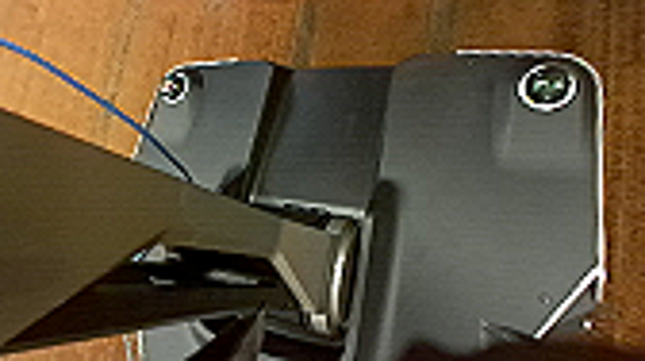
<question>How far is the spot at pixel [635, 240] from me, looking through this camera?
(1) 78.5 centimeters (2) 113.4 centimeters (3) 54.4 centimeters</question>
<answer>3</answer>
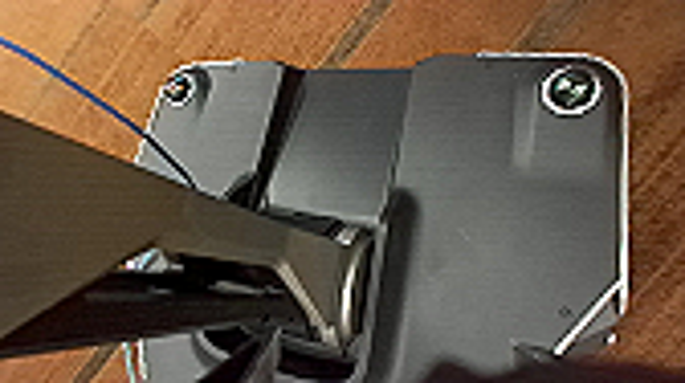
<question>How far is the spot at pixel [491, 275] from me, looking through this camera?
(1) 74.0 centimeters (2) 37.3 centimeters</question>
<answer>2</answer>
